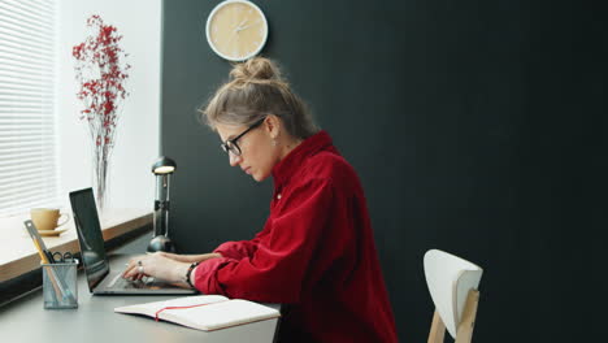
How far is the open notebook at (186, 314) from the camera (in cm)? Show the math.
Edge pixels: (115, 311), (279, 311)
Actual span ≈ 39.0 cm
Apparent span = 279 - 115 = 164 px
Focal length ≈ 640 px
Distance = focal length × actual span / apparent span = 640 × 39.0 / 164 = 152.2 cm
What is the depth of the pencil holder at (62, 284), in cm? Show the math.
Edge pixels: (59, 261), (59, 309)
Actual span ≈ 11.7 cm
Apparent span = 309 - 261 = 48 px
Distance = focal length × actual span / apparent span = 640 × 11.7 / 48 = 156.0 cm
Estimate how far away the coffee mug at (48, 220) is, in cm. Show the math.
Edge pixels: (30, 219), (67, 218)
Actual span ≈ 13.0 cm
Apparent span = √((67 - 30)² + (219 - 218)²) = 37 px
Distance = focal length × actual span / apparent span = 640 × 13.0 / 37 = 224.9 cm
